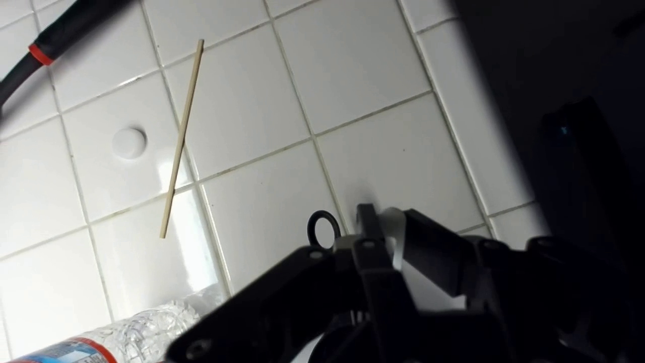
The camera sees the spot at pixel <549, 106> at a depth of 112 cm.
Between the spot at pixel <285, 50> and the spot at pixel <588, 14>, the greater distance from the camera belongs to the spot at pixel <588, 14>.
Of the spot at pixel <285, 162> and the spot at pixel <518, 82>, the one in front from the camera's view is the spot at pixel <285, 162>.
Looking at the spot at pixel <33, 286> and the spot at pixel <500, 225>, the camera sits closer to the spot at pixel <500, 225>.
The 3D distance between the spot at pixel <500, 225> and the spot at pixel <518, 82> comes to 105 cm.
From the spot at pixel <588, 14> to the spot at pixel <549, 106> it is 30 cm.
